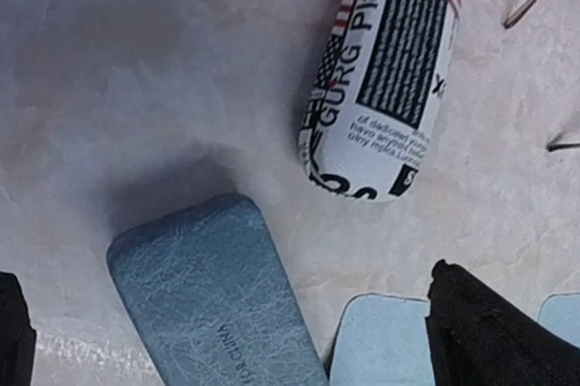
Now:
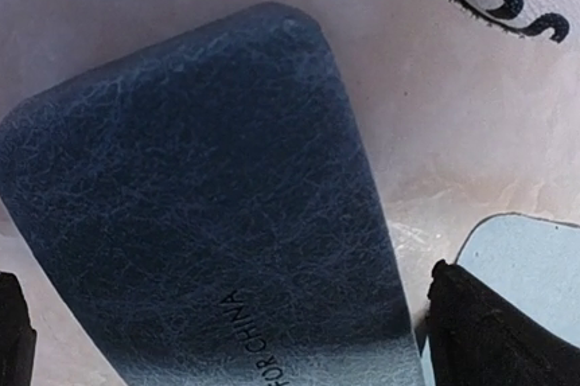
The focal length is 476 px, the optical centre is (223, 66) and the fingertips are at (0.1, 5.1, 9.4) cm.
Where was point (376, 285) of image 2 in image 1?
[291, 319]
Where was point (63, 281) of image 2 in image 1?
[145, 323]
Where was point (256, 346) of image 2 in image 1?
[235, 356]
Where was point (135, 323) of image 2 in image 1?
[177, 344]
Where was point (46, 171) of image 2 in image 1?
[142, 269]
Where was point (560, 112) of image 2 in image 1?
[393, 233]
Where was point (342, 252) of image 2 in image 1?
[273, 301]
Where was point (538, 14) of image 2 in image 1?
[359, 188]
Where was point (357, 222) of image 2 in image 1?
[278, 286]
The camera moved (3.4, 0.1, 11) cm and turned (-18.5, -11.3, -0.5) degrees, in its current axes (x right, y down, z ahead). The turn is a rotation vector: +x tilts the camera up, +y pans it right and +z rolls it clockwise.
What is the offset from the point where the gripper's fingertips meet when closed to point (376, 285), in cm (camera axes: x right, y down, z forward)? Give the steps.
Match in image 1: (291, 319)
Lens distortion: too large to triangulate
Estimated depth ≈ 8.4 cm
Right of the camera ≈ 3.0 cm
Down from the camera ≈ 4.3 cm
Offset = (right, down, depth) − fingertips = (3.0, 4.3, 8.4) − (0.1, 5.1, 9.4) = (2.9, -0.8, -1.0) cm
Between the fingers? maybe
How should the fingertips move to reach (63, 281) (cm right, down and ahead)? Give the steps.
Match in image 1: (145, 323)
Lens distortion: large, but it mostly cancels out here
Without the rotation = (145, 323) rotated by (18.5, 11.3, 0.5) degrees = (242, 146)
Shift in x = 242 − 63 = 179 px
Pixels from centre = 242 − 223 = 19 px
Depth = (focal length × move right − pixels from centre × move ahead) ÷ shift = (476 × 3.4 − 19 × 11) ÷ 179 = (1618.4 − 209) ÷ 179 = 1409.4 ÷ 179 = 7.9 cm
Right of the camera ≈ -3.0 cm
Down from the camera ≈ 4.0 cm
Offset = (right, down, depth) − fingertips = (-3.0, 4.0, 7.9) − (0.1, 5.1, 9.4) = (-3.1, -1.1, -1.5) cm
Between the fingers? maybe
